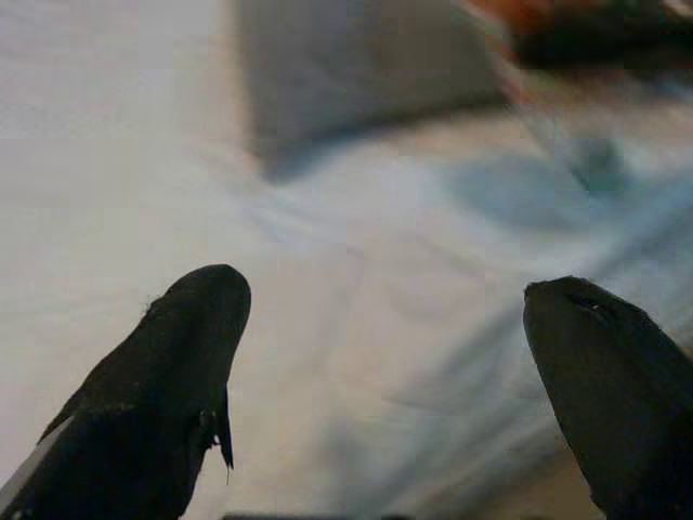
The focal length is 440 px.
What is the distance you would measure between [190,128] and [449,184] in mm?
233

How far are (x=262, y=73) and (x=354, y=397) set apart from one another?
0.216 meters

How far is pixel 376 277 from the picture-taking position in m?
0.281

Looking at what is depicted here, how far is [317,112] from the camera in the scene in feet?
0.986

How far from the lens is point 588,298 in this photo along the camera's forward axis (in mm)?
82

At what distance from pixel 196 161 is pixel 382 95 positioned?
0.531ft

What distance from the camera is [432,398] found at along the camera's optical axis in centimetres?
24.9

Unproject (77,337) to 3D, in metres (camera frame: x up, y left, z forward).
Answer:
(-0.048, 0.171, 0.277)

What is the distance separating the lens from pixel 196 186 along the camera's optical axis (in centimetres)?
34.4

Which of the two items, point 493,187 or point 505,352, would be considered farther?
point 493,187

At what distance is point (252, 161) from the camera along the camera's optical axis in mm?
352

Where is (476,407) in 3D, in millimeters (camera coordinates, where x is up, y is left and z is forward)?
(-87, -76, 262)

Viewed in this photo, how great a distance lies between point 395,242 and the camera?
29.4 centimetres

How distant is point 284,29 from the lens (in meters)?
0.283

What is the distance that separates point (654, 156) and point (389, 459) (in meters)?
0.276

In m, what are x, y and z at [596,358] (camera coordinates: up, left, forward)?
(-0.016, -0.042, 0.074)

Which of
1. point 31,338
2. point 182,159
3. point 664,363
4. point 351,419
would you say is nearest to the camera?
point 664,363

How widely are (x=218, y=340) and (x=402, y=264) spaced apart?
211 millimetres

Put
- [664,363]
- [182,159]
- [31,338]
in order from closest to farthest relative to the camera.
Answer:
1. [664,363]
2. [31,338]
3. [182,159]

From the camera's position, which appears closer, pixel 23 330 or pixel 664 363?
pixel 664 363

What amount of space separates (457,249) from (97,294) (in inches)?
9.45

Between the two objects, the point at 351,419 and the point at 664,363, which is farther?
the point at 351,419

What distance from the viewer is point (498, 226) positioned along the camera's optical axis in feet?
0.954
